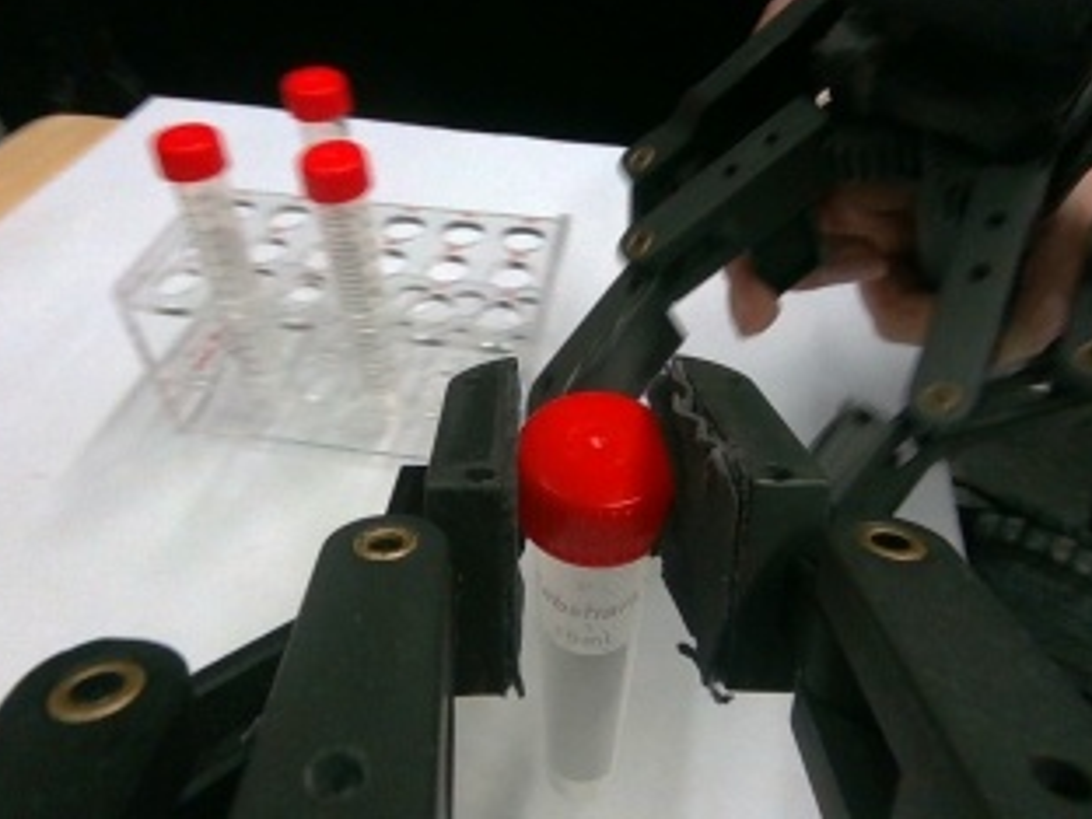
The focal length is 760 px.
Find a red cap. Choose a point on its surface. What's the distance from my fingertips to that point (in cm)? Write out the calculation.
Where the fingertips would meet: pixel (586, 450), depth ≈ 11.4 cm
Red cap: pixel (589, 453), depth ≈ 8.4 cm
Ahead = object depth - fingertip depth = 8.4 - 11.4 = -3.0 cm
Right of the fingertips ≈ -0.2 cm
Down from the fingertips ≈ -0.2 cm
Straight-line distance = sqrt(ahead^2 + right^2 + down^2) = sqrt((-3.0)^2 + (-0.2)^2 + (-0.2)^2) = 3.0 cm
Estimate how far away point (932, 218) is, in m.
0.139
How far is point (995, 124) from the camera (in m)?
0.129
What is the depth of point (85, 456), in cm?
30.9
